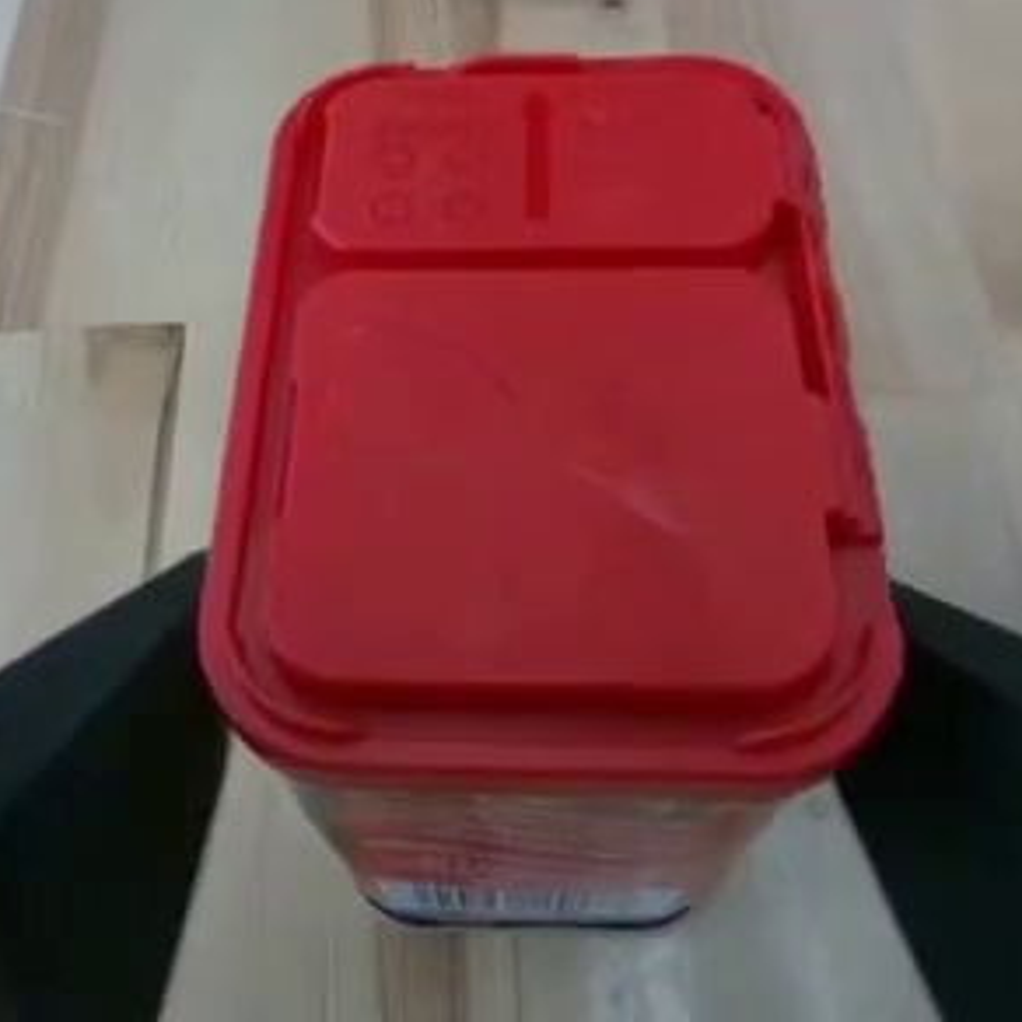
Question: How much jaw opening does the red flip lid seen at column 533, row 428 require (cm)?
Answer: ~4.6 cm

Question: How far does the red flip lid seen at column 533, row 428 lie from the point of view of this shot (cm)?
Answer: ~8.0 cm

